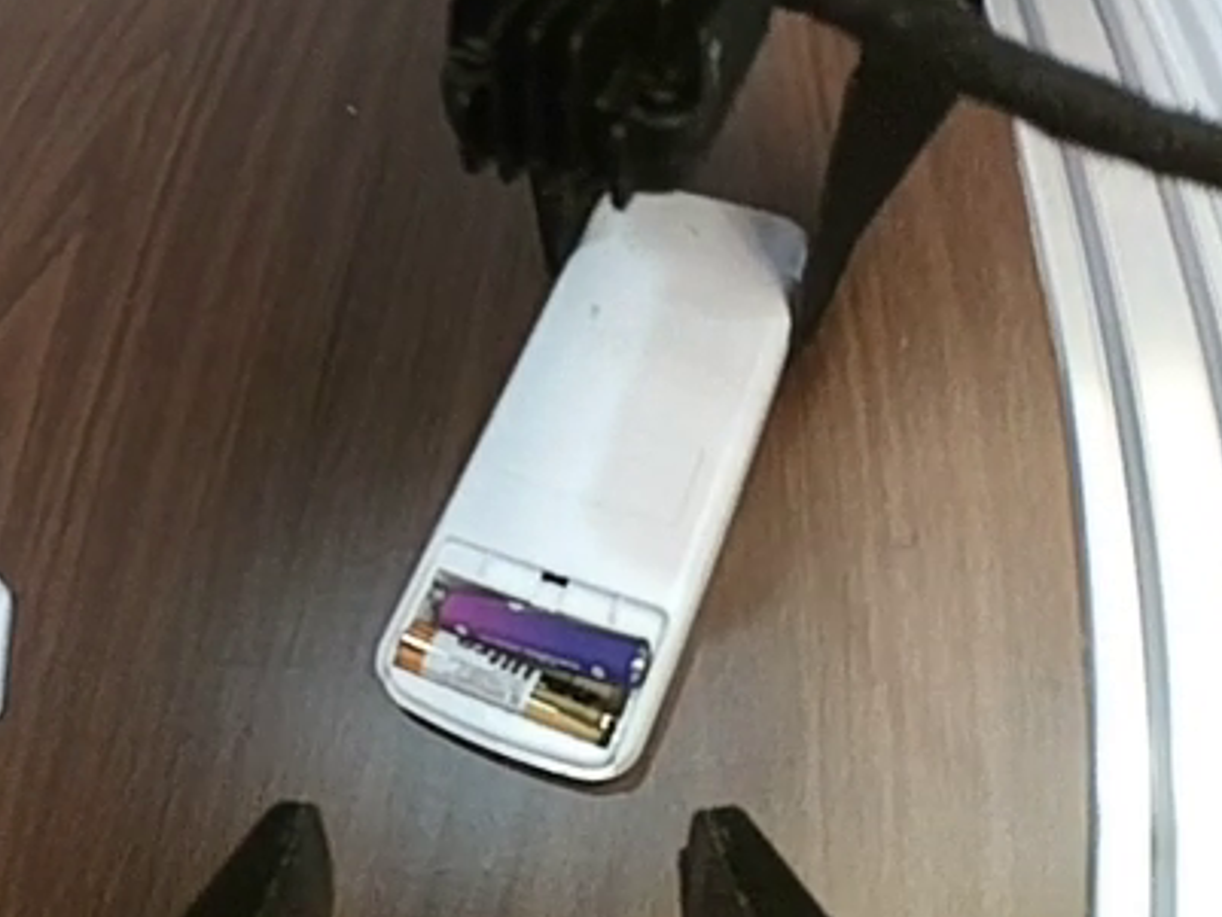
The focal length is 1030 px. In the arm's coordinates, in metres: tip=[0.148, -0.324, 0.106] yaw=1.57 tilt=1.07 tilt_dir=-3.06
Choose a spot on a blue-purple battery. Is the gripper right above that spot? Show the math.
Blue-purple battery: at (562, 644)
Going straight down, the gripper lands at: (579, 912)
Offset right in the picture ≈ -0.001 m
Offset up in the picture ≈ 0.050 m
Picture right, in the arm's axes = (cos(yaw), sin(yaw)) = (cos(1.57), sin(1.57)) = (0.001, 1.000)
Picture up, in the arm's axes = (-sin(yaw), cos(yaw)) = (-1.000, 0.001)
Move = offset right × picture right + offset up × picture up = -0.001 × (0.001, 1.000) + 0.050 × (-1.000, 0.001) = (-0.050, -0.001) m
Target = tip + move = (0.148, -0.324) + (-0.050, -0.001) = (0.098, -0.325) m
Length of the move = √((-0.050)² + (-0.001)²) = 0.050 m
Lined up (within 0.02 m)? 0.050 ≥ 0.02, so no
